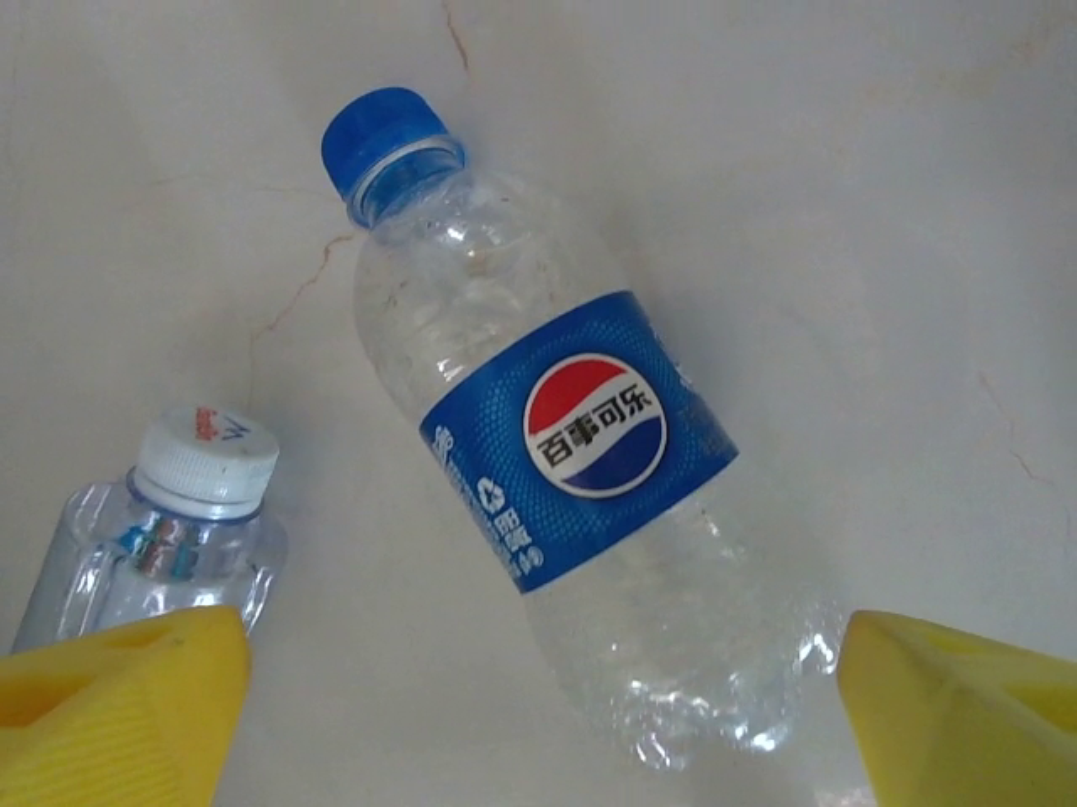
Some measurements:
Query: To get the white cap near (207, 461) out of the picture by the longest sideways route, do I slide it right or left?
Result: right
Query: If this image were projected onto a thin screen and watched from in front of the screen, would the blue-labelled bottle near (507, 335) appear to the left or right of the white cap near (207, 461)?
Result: right
